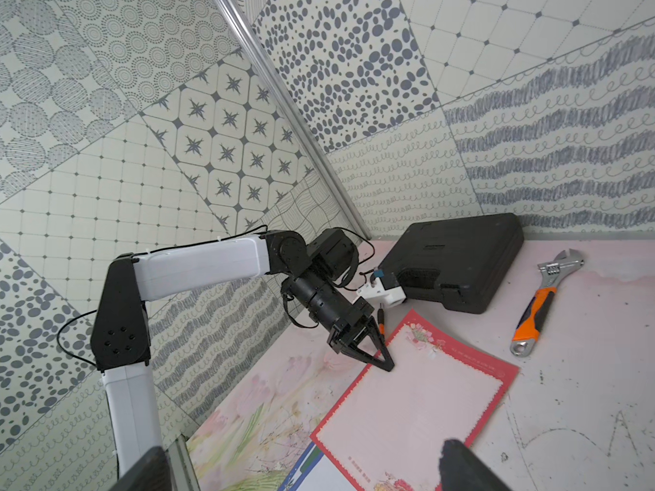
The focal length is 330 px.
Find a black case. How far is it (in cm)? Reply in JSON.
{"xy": [448, 260], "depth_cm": 57.9}
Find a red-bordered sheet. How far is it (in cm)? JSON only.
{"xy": [383, 432], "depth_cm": 48.0}
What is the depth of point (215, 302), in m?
0.823
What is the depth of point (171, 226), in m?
0.760
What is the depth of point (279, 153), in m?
0.882
